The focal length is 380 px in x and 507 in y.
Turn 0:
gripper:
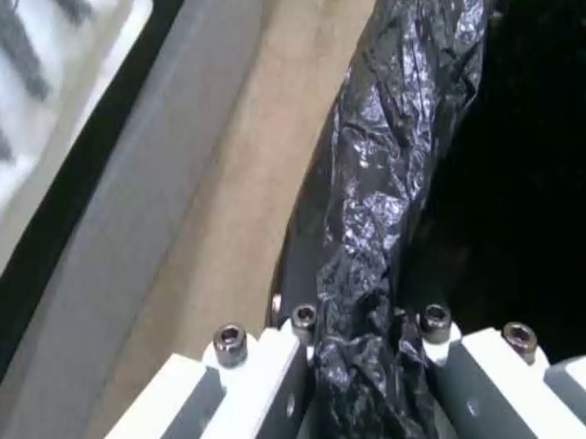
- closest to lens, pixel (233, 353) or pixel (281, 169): pixel (233, 353)
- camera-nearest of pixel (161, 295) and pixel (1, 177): pixel (1, 177)
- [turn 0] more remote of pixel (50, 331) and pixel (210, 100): pixel (210, 100)
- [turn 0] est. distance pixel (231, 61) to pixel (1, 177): 49.9 cm
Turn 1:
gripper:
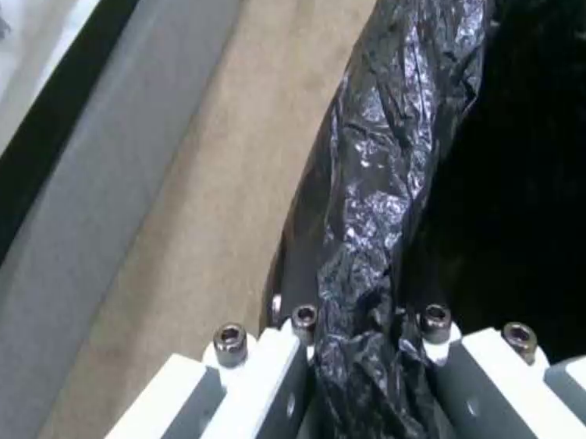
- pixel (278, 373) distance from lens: 8.5 cm
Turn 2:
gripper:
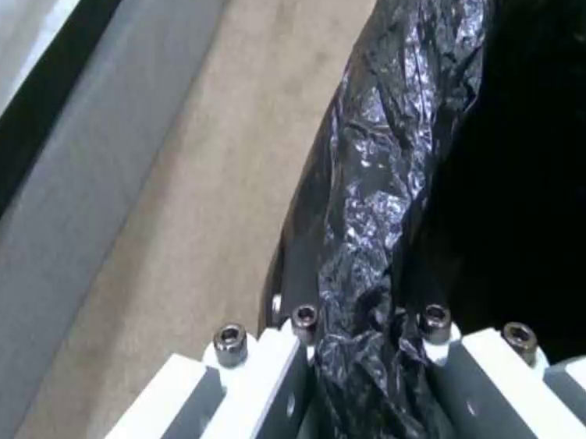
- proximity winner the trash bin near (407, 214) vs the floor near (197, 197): the trash bin
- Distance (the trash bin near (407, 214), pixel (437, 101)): 3.0 cm
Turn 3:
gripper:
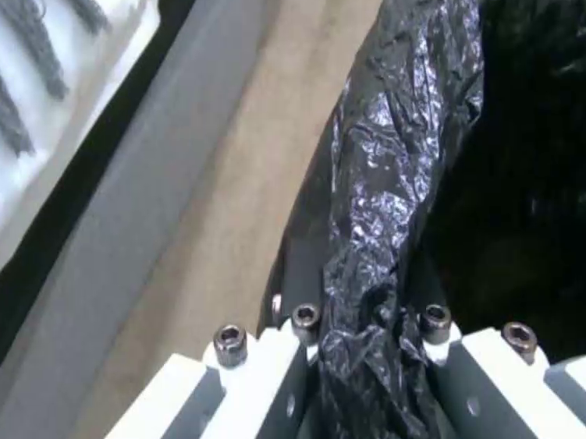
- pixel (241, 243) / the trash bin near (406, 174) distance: 56.0 cm
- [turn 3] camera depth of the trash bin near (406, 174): 10.5 cm
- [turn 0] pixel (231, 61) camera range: 72.9 cm
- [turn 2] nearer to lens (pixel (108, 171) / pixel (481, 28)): pixel (481, 28)
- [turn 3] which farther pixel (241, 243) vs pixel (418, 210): pixel (241, 243)
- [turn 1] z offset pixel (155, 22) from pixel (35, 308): 11.4 cm
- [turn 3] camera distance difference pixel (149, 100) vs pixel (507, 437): 48.5 cm
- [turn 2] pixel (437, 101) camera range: 11.1 cm
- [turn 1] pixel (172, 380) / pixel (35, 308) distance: 45.6 cm
